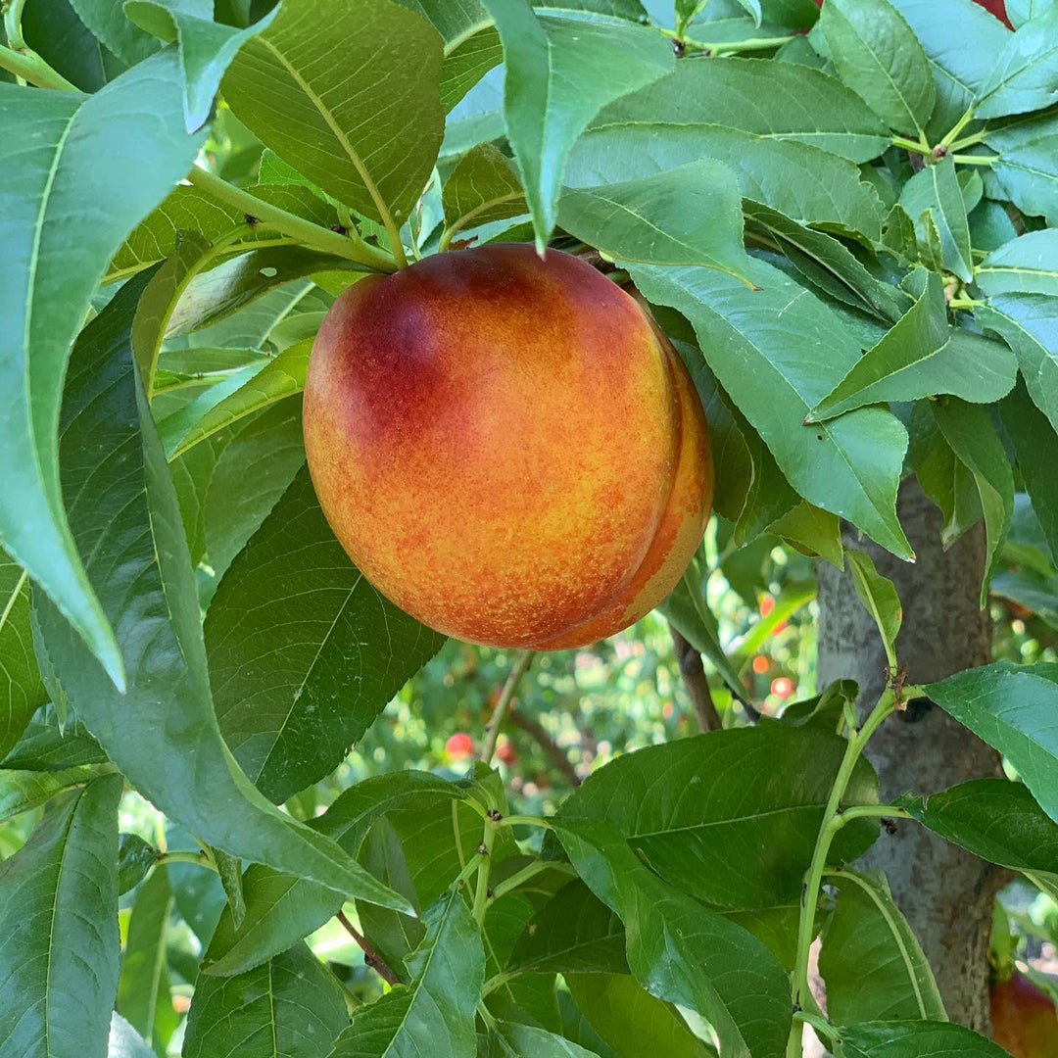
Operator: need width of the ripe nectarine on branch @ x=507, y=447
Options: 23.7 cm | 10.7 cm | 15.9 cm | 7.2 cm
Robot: 7.2 cm
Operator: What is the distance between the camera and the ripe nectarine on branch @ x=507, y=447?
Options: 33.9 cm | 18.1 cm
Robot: 33.9 cm
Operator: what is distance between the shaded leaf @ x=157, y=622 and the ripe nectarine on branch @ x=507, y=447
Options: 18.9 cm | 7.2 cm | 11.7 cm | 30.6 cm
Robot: 7.2 cm
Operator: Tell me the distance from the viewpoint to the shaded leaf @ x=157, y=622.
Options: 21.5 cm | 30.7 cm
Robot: 30.7 cm
